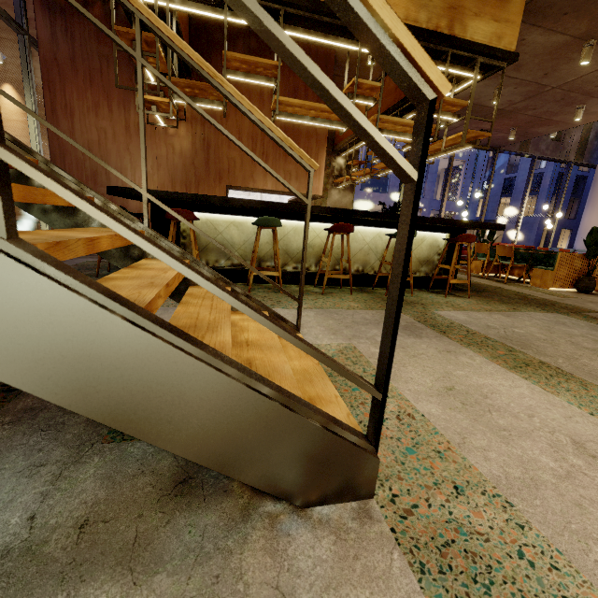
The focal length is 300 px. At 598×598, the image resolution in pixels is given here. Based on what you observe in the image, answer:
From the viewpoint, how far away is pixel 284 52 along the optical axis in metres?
0.70

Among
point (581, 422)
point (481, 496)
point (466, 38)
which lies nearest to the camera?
point (481, 496)

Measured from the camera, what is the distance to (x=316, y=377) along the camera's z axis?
5.06ft

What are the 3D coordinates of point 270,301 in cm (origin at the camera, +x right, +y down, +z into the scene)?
(-34, 3, 362)

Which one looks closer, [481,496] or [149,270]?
[481,496]

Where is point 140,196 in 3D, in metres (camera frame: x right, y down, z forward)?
(-1.93, -1.25, 3.64)

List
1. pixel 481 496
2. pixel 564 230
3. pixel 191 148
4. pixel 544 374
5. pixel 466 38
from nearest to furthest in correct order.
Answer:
1. pixel 481 496
2. pixel 544 374
3. pixel 466 38
4. pixel 191 148
5. pixel 564 230

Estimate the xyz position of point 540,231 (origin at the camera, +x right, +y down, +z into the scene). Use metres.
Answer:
(32.06, -8.99, 39.69)

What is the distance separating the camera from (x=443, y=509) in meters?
1.03

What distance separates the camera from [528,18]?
5.04 m

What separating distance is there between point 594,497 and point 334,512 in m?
1.01

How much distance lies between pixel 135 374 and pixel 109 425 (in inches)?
6.3

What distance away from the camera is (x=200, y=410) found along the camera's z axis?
2.71 ft

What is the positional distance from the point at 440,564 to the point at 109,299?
1161 mm

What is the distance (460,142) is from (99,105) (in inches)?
266

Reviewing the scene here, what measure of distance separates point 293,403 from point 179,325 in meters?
0.58

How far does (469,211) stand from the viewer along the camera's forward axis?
50688 millimetres

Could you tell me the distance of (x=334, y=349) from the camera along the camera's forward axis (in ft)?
7.62

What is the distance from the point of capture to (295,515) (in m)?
0.97

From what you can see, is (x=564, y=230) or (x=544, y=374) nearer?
(x=544, y=374)

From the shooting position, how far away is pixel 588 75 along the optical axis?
6.55m

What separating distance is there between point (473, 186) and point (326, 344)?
58932 millimetres
